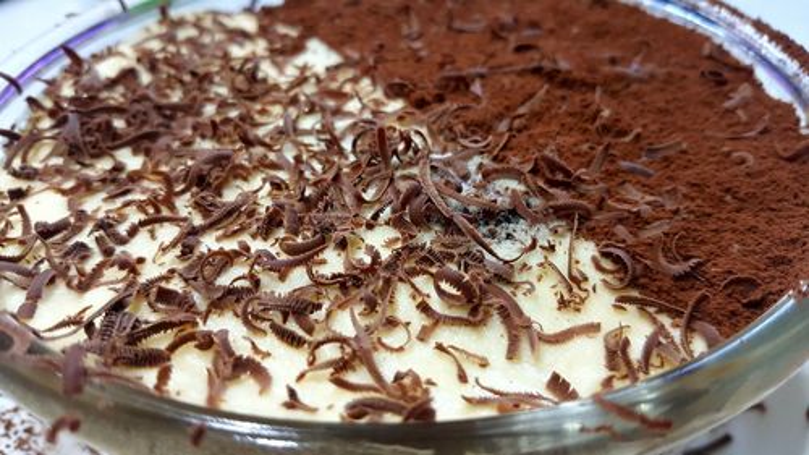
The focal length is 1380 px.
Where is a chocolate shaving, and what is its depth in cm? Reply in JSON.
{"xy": [568, 332], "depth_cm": 32.9}
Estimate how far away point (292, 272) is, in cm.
34.7
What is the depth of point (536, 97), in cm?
41.0
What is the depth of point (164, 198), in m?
0.374
